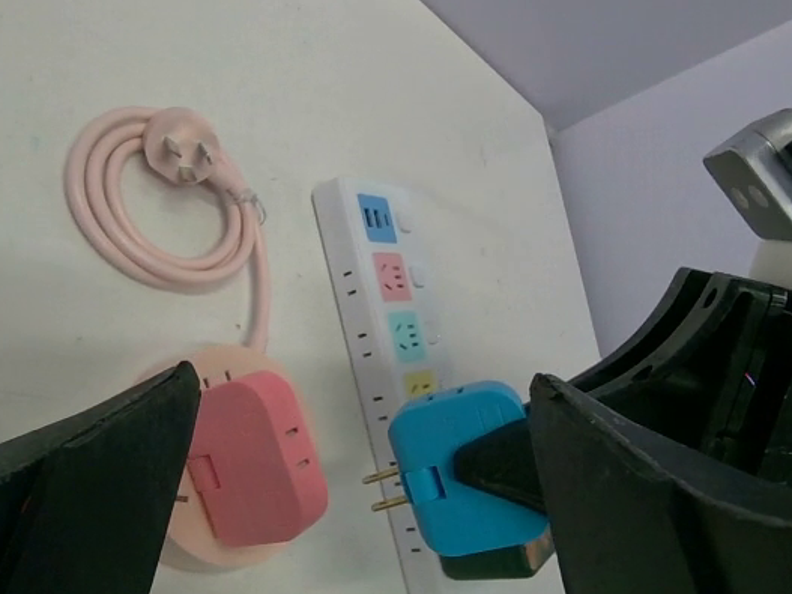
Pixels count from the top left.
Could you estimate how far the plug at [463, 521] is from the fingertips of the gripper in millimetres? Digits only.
114
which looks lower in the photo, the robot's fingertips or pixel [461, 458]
pixel [461, 458]
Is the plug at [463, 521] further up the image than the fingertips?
no
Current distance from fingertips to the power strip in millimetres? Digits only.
247
